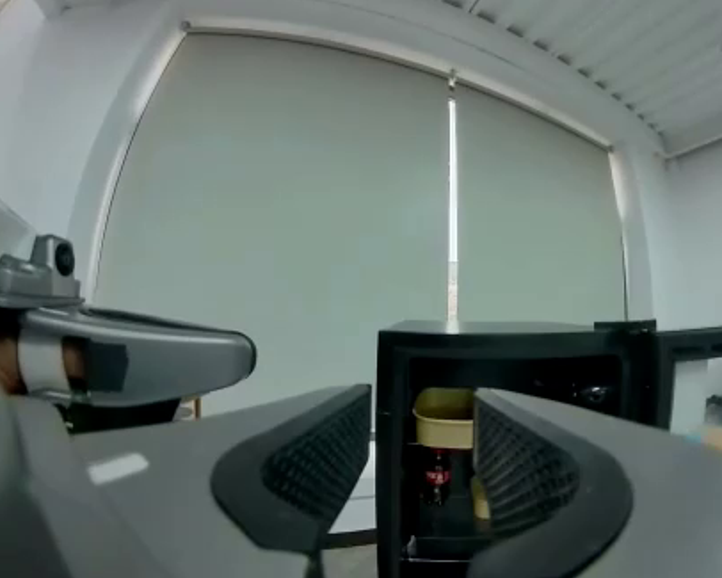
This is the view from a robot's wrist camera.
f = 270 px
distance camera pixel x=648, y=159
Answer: The depth is 143.8 cm.
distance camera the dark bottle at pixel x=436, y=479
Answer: The depth is 53.2 cm.
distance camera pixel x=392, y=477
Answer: The depth is 33.7 cm.
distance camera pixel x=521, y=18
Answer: The depth is 98.6 cm.
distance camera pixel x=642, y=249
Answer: The depth is 139.6 cm.
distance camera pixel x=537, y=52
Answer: The depth is 116.2 cm.
